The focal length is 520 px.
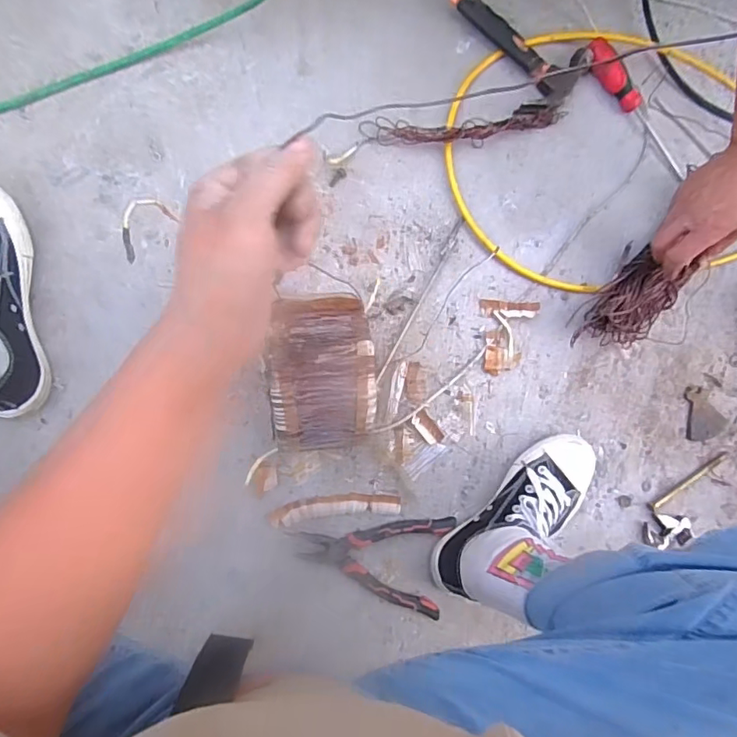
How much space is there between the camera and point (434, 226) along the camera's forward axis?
676 mm

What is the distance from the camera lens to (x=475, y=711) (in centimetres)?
34.3

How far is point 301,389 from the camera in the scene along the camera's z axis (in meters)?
0.479

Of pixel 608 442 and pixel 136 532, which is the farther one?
pixel 608 442

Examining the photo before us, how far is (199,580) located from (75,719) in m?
0.299

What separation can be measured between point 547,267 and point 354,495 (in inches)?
15.39

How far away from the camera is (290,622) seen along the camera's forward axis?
60.9 centimetres

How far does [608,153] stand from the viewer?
71.5cm

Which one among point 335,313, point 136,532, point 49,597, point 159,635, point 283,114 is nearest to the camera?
point 49,597

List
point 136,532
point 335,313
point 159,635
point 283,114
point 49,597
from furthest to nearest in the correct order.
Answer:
point 283,114 → point 159,635 → point 335,313 → point 136,532 → point 49,597

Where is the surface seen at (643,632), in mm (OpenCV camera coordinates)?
(196, 189, 357)

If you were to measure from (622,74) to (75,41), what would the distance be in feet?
2.214

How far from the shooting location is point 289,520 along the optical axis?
2.027 ft

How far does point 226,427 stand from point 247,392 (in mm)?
48

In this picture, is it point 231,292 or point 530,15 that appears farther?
point 530,15

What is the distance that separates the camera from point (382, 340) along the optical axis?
65.7 cm

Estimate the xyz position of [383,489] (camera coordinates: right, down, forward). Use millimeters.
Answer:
(19, 151, 639)

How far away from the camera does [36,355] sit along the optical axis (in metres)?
0.562

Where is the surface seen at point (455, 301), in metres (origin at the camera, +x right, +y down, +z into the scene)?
(0.112, -0.085, 0.672)

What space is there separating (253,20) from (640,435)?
28.61 inches

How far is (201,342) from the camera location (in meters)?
0.272

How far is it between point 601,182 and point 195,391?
2.142 ft

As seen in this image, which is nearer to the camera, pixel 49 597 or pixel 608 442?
pixel 49 597
